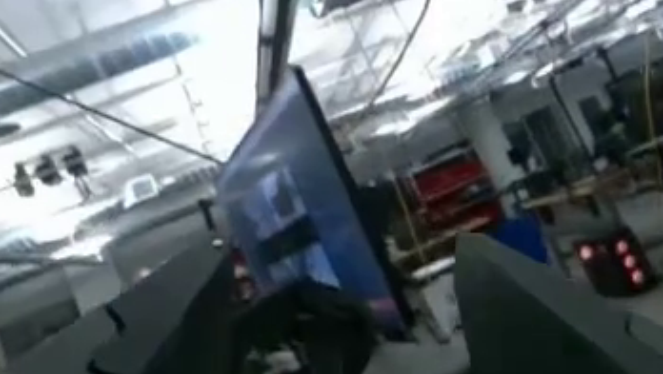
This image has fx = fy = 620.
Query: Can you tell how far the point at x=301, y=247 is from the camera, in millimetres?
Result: 1171 mm
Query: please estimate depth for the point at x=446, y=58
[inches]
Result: 211.7 in
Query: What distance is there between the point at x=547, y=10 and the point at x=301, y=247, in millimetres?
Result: 4754 mm
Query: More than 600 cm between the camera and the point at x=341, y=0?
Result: no
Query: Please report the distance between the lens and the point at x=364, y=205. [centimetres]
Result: 93.4 cm
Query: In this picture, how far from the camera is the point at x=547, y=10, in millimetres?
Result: 5244 mm
